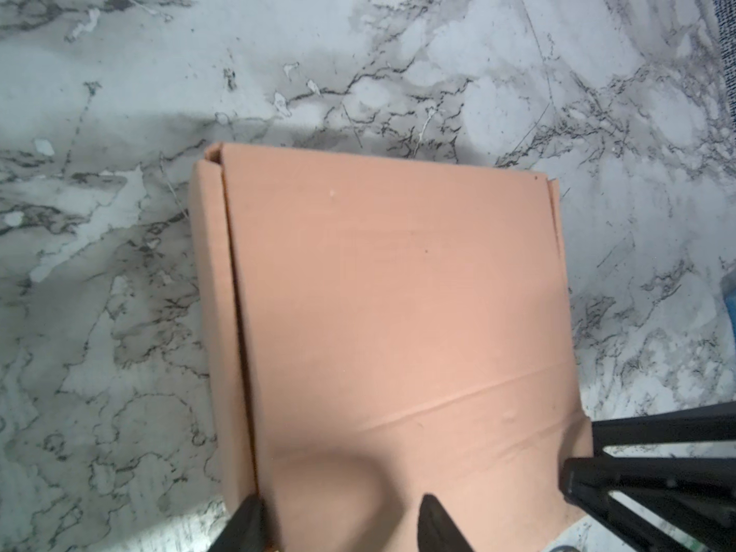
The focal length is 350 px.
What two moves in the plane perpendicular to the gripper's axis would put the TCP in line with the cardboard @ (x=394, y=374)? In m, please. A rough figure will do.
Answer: Shift 0.02 m to the right and 0.03 m up.
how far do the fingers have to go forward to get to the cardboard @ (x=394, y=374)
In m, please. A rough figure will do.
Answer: About 0.02 m, forward only.
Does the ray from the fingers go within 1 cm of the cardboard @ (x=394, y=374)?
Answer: No
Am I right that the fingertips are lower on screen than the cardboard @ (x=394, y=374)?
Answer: Yes.
